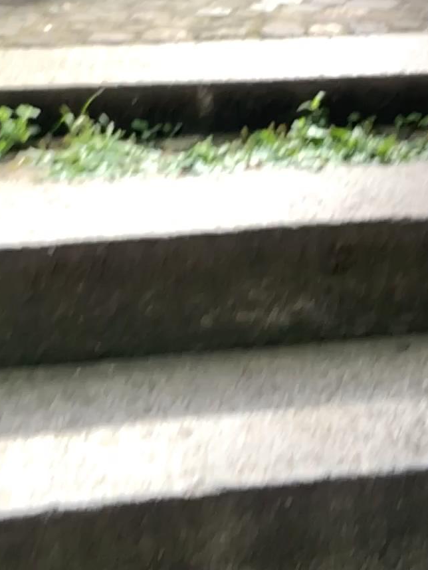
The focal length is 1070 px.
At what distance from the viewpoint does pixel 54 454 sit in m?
1.16

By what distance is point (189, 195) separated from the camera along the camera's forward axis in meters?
1.43

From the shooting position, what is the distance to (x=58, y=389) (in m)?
1.29

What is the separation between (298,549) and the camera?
1.15 metres

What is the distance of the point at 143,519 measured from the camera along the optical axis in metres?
1.13

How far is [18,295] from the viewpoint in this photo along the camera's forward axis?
1.38m

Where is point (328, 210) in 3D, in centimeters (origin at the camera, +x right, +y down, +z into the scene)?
(15, -10, 142)

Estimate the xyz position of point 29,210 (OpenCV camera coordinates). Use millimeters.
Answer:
(-241, -97, 1395)

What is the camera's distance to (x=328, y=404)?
123 cm

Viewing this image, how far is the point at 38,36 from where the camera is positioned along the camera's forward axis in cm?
206

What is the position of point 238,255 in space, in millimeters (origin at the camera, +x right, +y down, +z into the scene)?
(32, -39, 1401)

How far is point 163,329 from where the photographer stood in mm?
1422
